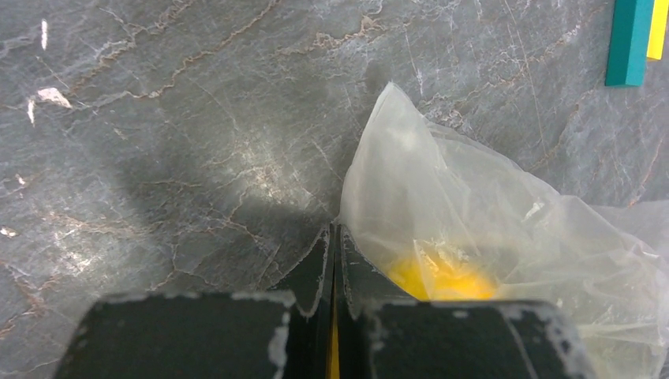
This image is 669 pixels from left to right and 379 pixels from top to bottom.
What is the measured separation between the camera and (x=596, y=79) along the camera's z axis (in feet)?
0.790

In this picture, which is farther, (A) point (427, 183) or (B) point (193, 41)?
(A) point (427, 183)

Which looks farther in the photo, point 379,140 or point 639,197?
point 639,197

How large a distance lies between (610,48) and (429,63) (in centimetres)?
17.3

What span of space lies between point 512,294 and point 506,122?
0.103 m

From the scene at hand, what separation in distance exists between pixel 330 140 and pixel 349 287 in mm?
80

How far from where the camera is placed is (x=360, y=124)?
0.153m

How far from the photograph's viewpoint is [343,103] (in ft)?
0.483

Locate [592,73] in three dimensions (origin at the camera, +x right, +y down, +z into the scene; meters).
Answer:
(0.177, -0.082, 0.238)

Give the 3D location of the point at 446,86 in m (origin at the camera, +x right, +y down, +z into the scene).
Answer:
(0.055, -0.053, 0.174)

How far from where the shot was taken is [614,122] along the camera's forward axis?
0.262m

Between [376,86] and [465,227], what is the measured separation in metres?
0.090

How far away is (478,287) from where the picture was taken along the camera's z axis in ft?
0.619

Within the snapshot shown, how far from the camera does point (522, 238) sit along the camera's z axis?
0.692 feet

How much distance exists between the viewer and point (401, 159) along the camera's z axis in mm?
164

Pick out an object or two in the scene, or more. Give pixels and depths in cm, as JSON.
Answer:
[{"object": "yellow fruit", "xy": [442, 278], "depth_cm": 17.5}]

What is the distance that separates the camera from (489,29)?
0.183 metres

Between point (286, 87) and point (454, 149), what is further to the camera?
point (454, 149)
